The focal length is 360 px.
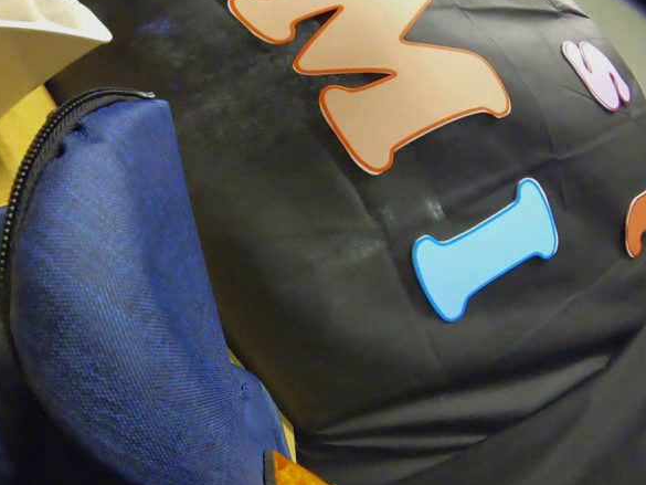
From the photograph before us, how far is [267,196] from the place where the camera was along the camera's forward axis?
51.8 cm

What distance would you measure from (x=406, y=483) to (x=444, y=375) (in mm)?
390

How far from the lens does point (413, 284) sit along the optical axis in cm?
57.5

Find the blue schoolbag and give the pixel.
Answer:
(104, 338)

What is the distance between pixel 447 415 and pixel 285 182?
644 millimetres

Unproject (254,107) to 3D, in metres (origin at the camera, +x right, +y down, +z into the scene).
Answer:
(-0.090, -0.229, 0.483)

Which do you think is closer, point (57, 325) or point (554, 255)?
point (57, 325)

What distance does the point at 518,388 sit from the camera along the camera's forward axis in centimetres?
69.0

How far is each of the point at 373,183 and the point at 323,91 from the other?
17.4 cm

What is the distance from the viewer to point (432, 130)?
511mm

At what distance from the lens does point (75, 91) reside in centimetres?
45.5

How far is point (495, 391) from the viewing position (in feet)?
2.235

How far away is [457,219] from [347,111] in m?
0.257

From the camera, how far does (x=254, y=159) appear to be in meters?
0.503

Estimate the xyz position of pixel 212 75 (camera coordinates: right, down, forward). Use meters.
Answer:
(-0.149, -0.294, 0.465)

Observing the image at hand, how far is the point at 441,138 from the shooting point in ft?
1.695
